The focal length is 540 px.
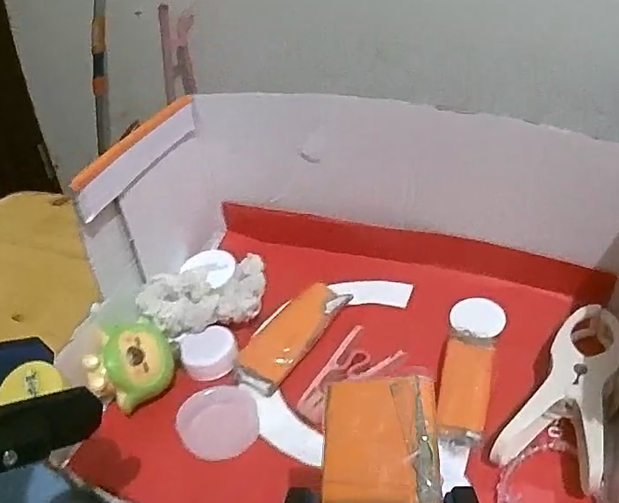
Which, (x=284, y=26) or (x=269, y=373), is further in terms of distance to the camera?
(x=284, y=26)

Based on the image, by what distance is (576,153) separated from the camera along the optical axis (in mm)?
239

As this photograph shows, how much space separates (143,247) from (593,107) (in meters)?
0.925

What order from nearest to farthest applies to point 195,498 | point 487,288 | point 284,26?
1. point 195,498
2. point 487,288
3. point 284,26

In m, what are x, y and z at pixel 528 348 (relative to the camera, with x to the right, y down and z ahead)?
(0.112, 0.048, 0.256)

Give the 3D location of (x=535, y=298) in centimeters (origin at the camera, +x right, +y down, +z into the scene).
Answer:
(12.7, 2.3, 28.3)

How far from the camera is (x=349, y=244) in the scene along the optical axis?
0.322 m

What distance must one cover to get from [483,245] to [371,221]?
0.065 m

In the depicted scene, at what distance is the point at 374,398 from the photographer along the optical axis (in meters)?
0.119

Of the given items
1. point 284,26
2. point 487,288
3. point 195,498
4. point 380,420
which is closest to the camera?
point 380,420

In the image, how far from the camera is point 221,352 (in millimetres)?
264

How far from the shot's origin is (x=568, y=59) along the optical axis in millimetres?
894

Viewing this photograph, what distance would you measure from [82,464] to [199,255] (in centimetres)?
14.7

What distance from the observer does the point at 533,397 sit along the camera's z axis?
21.5cm

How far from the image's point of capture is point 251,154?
0.311m

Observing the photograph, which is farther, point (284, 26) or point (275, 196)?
point (284, 26)

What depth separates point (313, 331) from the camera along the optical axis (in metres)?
0.272

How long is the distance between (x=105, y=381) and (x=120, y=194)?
0.094 metres

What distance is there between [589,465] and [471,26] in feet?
3.103

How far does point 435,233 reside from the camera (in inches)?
11.77

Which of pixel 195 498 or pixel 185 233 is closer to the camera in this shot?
pixel 195 498

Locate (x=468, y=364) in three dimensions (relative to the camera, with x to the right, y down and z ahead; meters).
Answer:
(0.076, 0.053, 0.244)

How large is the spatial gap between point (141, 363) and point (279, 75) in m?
0.933
